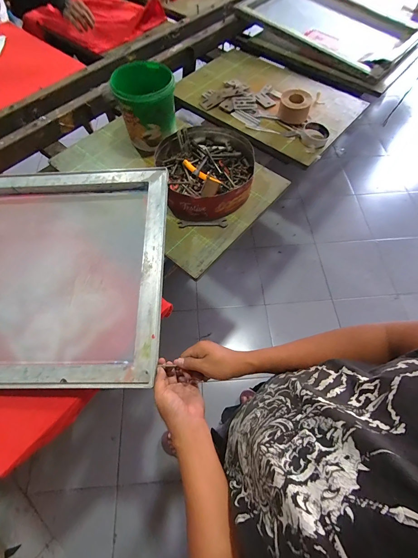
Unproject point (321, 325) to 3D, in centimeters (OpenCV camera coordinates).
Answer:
(64.6, 26.4, 150.2)

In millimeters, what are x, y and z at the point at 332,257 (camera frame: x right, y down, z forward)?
(791, -135, 1678)

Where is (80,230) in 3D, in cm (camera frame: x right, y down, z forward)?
(-28.9, -10.9, 59.0)

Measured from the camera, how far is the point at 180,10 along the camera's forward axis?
1.20 metres

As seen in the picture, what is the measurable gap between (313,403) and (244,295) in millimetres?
1247

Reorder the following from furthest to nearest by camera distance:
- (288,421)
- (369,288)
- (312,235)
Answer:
(312,235), (369,288), (288,421)

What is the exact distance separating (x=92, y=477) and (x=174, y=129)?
1.44 meters

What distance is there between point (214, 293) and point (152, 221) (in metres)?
0.98

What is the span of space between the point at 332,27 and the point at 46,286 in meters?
1.56

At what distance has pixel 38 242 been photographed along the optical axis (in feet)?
1.90

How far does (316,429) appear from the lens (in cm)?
27.0

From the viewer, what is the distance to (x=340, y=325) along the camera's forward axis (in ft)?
4.97

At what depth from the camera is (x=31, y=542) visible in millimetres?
1075

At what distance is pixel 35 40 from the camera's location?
1068mm

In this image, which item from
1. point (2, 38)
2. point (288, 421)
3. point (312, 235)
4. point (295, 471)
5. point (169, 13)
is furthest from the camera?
point (312, 235)

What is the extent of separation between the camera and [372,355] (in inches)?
14.59

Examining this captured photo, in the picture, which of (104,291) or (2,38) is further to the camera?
(2,38)

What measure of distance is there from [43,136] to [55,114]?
7.9 cm

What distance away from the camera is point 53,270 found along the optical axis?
56.2 cm

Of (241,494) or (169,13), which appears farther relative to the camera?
(169,13)

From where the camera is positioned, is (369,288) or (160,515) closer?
(160,515)

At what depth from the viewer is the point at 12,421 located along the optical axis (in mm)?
461

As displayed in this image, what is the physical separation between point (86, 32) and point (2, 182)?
2.598ft
